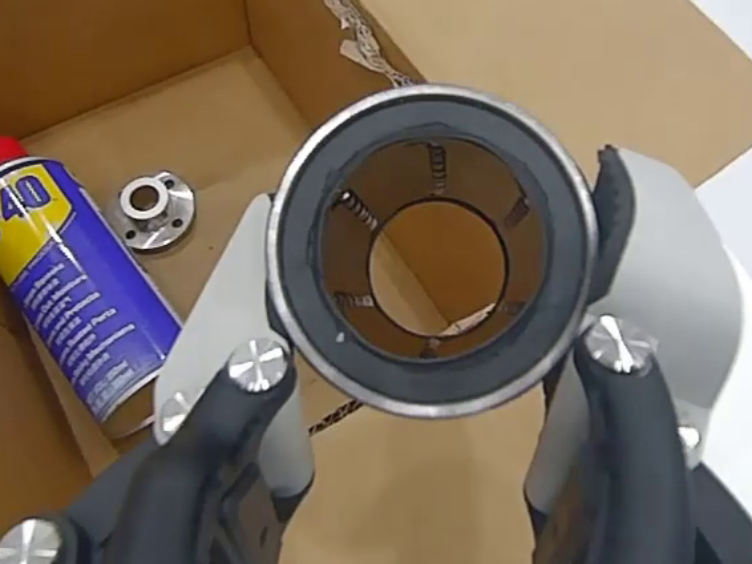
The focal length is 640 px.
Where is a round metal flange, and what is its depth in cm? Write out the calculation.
Position in the image: (157, 206)
Endpoints: (152, 175), (164, 248)
Span in pixels = sqrt((164 - 152)^2 + (248 - 175)^2) = 74 px
Real span ≈ 4.7 cm
Distance = focal length * real span / span in pixels = 640 * 4.7 / 74 = 40.6 cm
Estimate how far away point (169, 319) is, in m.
0.329
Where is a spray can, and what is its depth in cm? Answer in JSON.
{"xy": [80, 289], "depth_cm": 32.7}
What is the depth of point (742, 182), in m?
1.265
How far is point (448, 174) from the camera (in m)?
0.121
